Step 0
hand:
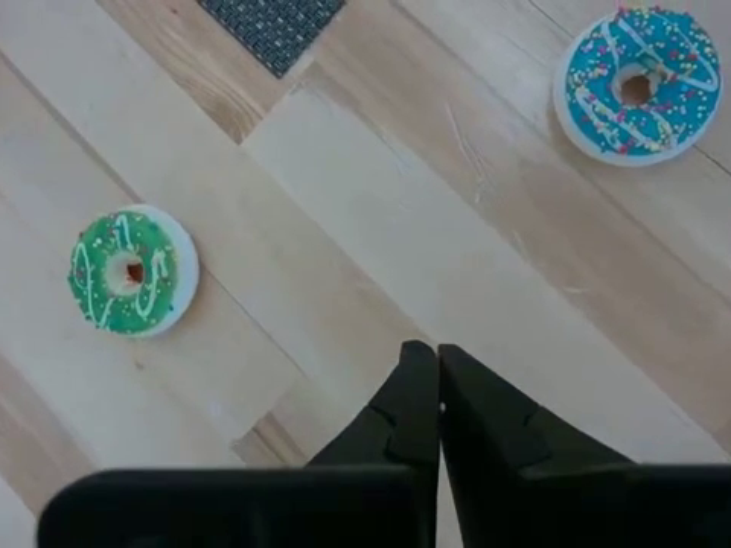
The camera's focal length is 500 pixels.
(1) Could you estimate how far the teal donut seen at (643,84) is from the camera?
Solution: Approx. 15 cm.
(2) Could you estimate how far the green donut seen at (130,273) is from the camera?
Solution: Approx. 19 cm.
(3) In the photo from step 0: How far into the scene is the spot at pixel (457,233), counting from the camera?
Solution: Approx. 17 cm.
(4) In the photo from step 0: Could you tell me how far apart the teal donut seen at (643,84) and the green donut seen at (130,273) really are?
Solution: Approx. 19 cm.
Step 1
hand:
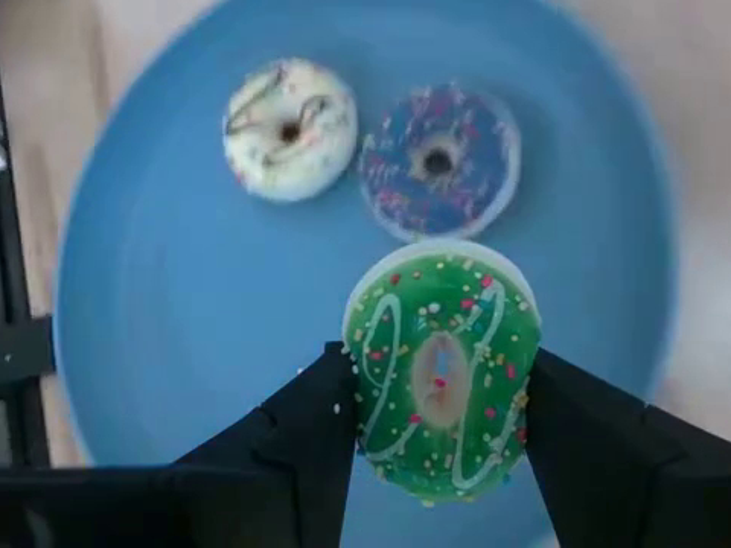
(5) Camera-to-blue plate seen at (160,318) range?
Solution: Approx. 19 cm.
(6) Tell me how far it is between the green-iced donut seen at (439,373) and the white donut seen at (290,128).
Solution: Approx. 10 cm.
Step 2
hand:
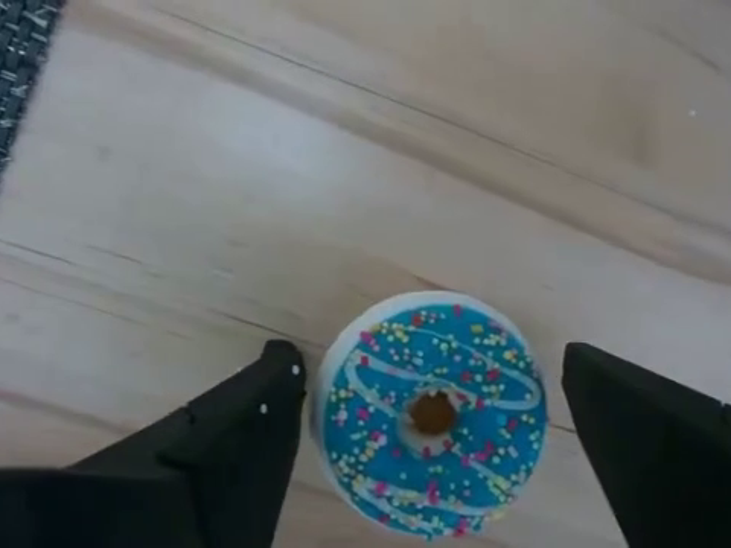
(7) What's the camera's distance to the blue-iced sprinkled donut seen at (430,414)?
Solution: Approx. 10 cm.
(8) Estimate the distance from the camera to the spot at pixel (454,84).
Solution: Approx. 11 cm.
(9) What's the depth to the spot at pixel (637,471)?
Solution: Approx. 8 cm.
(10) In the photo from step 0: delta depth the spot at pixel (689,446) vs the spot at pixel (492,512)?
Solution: Approx. 9 cm.
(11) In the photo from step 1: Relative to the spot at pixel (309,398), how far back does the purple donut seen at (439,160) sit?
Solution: Approx. 7 cm.
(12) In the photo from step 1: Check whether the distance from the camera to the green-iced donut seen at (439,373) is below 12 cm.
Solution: Yes.
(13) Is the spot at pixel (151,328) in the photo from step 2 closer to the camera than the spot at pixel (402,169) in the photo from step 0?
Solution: Yes.
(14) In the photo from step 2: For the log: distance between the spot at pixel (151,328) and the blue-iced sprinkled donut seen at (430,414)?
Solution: Approx. 6 cm.
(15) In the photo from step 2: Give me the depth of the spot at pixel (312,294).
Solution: Approx. 11 cm.
